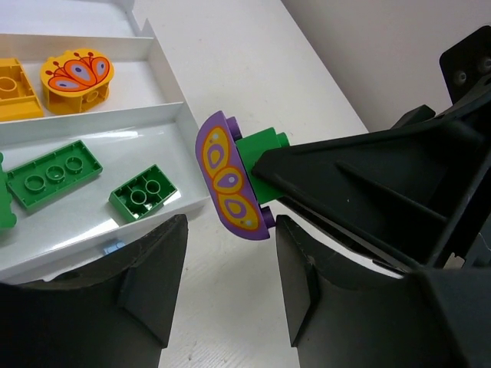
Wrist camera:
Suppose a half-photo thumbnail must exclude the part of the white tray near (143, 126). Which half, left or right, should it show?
right

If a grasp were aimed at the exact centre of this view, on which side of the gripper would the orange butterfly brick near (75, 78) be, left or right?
left

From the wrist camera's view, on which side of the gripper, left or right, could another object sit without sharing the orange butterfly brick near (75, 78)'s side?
right

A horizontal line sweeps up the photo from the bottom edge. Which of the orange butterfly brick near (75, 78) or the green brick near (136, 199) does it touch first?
the green brick

